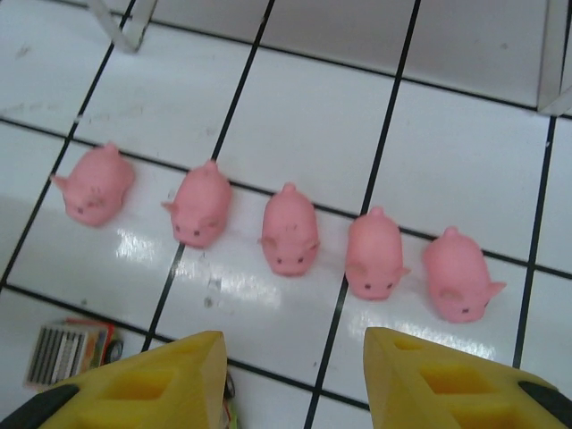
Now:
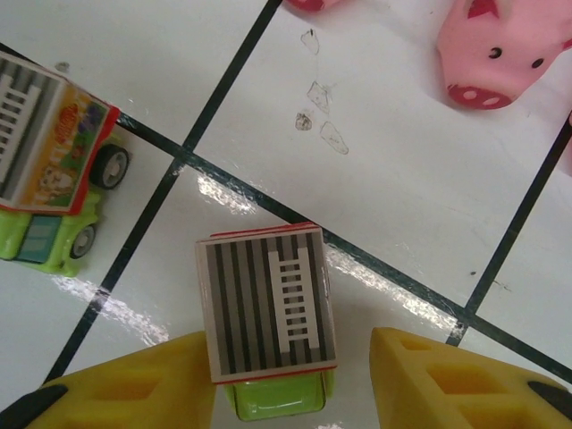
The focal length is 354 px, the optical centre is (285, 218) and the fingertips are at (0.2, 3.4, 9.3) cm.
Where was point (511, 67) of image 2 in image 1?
[290, 264]
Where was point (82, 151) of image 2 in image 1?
[98, 354]
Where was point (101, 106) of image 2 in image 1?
[104, 331]
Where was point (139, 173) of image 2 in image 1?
[129, 350]
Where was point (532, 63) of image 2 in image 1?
[298, 261]
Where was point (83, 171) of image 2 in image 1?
[100, 362]
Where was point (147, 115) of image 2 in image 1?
[128, 318]
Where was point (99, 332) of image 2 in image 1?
out of view
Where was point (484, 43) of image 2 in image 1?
[274, 256]
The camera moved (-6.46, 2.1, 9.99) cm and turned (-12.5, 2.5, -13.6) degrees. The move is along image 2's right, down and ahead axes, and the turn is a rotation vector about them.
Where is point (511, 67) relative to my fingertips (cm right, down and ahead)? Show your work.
In image 1: (290, 264)
Lens distortion: small
Without the rotation = (290, 264) rotated by (12.5, -2.5, 13.6) degrees = (273, 185)
Disparity in x = 273 − 511 = -238 px
Pixels from centre = 273 − 285 = -12 px
Depth = (focal length × move right − pixels from centre × move ahead) / disparity = (354 × (-6.46) − (-12) × 9.99) / (-238) = (-2286.84 − (-119.88)) / (-238) = -2166.96 / (-238) = 9.1 cm
Right of the camera = (x − centre x) × depth / focal length = (511 − 285) × 9.1 / 354 = 5.8 cm
Down from the camera = (y − centre y) × depth / focal length = (67 − 218) × 9.1 / 354 = -3.9 cm
Offset = (right, down, depth) − fingertips = (5.8, -3.9, 9.1) − (0.2, 3.4, 9.3) = (5.6, -7.3, -0.2) cm
Would closing now pinch that exact spot? no
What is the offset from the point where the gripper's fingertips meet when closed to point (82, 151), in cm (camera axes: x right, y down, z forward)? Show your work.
In image 1: (98, 354)
Lens distortion: small
Without the rotation = (98, 354) rotated by (12.5, -2.5, 13.6) degrees = (69, 226)
Disparity in y = 226 − 151 = 75 px
Pixels from centre = 226 − 218 = 8 px
Depth = (focal length × move down − pixels from centre × move ahead) / disparity = (354 × 2.1 − 8 × 9.99) / 75 = (743.4 − 79.92) / 75 = 663.48 / 75 = 8.8 cm
Right of the camera = (x − centre x) × depth / focal length = (82 − 285) × 8.8 / 354 = -5.0 cm
Down from the camera = (y − centre y) × depth / focal length = (151 − 218) × 8.8 / 354 = -1.7 cm
Offset = (right, down, depth) − fingertips = (-5.0, -1.7, 8.8) − (0.2, 3.4, 9.3) = (-5.2, -5.1, -0.5) cm
Would closing now pinch that exact spot? no
